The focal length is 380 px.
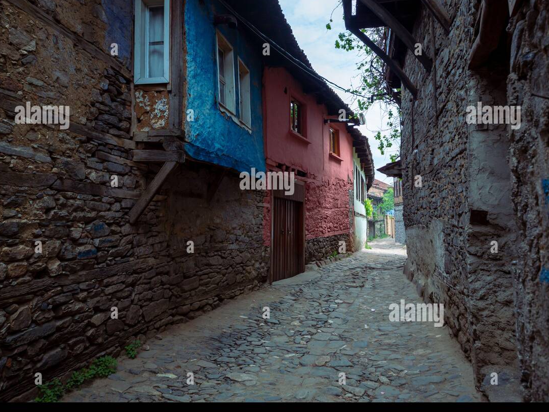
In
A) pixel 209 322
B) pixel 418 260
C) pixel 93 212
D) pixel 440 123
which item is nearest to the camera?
pixel 93 212

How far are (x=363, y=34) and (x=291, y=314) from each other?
471 centimetres

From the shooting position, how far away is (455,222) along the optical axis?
3.65m

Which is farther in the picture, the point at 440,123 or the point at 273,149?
the point at 273,149

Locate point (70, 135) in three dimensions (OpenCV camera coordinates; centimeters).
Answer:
(-191, -66, 349)

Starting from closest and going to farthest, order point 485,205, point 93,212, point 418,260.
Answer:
point 485,205
point 93,212
point 418,260

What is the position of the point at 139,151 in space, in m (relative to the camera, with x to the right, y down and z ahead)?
(-1.55, -0.63, 4.28)

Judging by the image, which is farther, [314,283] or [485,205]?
[314,283]

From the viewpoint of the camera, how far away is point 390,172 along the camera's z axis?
33.2 ft

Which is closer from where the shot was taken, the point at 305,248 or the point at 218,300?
the point at 218,300

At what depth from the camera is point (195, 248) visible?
18.1ft

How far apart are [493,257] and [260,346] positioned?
2743 mm

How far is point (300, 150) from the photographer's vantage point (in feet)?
31.6

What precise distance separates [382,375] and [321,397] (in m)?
0.73

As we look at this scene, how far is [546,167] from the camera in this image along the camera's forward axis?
160 cm

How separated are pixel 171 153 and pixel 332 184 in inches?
339

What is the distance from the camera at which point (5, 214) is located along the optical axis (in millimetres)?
2837

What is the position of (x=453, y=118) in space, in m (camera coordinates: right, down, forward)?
(1.78, -0.87, 3.79)

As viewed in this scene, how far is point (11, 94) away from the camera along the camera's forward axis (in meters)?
2.91

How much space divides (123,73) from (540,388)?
4.49m

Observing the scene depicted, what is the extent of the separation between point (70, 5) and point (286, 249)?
6456mm

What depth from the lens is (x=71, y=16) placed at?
3518mm

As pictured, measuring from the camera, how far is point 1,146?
2824 mm
